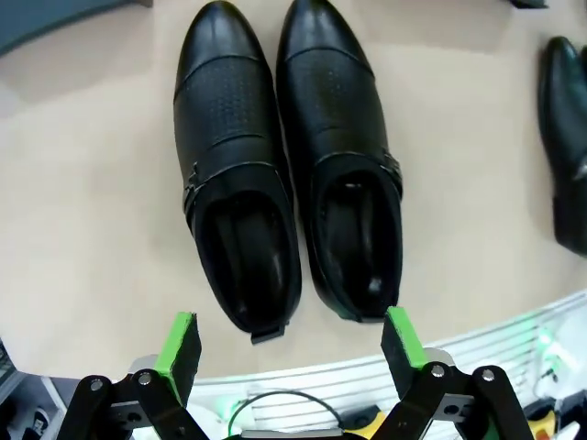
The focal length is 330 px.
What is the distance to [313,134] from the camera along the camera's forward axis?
21.5 cm

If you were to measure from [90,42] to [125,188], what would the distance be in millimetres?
154

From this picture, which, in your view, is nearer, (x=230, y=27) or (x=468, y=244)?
(x=230, y=27)

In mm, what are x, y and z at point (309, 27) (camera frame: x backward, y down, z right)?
(-232, -156, 13)

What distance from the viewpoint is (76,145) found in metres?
0.267

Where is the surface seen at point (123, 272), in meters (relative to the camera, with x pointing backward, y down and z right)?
(-0.296, 0.047, -0.166)

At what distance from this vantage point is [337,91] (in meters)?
0.226

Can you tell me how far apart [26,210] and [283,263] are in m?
0.285

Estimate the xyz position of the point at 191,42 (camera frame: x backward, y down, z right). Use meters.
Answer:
(-0.233, -0.147, -0.082)

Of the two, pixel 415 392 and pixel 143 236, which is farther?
pixel 143 236

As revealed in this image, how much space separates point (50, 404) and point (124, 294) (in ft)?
5.888

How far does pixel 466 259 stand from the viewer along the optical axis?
1.079ft

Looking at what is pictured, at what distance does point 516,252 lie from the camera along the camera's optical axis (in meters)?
0.336

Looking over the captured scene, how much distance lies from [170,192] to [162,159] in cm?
3.0

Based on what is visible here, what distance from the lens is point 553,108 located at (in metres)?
0.283

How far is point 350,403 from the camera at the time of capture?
0.518 meters

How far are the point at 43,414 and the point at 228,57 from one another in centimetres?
214.7

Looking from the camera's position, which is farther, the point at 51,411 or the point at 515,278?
the point at 51,411

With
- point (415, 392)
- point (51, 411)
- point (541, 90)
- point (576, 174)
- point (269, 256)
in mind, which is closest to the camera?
point (415, 392)

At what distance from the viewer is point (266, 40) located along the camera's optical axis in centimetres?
26.9

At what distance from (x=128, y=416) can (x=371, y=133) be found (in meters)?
0.216

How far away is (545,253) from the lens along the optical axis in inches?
13.47

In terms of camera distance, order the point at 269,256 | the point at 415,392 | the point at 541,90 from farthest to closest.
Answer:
the point at 541,90 → the point at 269,256 → the point at 415,392
